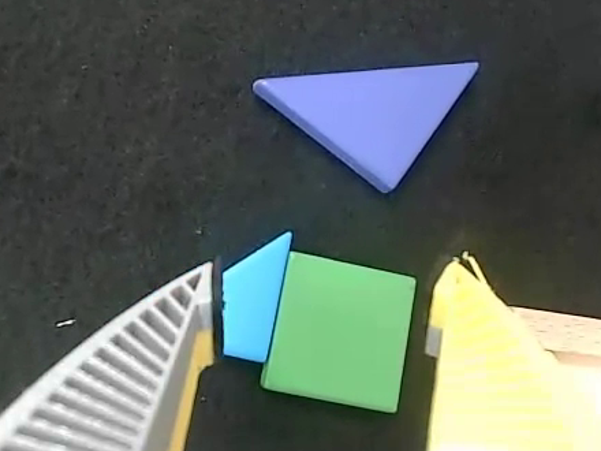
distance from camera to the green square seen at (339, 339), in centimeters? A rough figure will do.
Maybe 16 cm.
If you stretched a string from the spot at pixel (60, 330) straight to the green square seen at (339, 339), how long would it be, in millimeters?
Straight line: 70 mm.
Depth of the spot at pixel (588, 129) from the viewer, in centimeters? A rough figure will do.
It's 19 cm away.
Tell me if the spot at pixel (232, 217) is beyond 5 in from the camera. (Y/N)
Y
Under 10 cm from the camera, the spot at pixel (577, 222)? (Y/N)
N
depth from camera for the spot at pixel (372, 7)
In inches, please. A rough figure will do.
The camera is 7 in from the spot at pixel (372, 7).
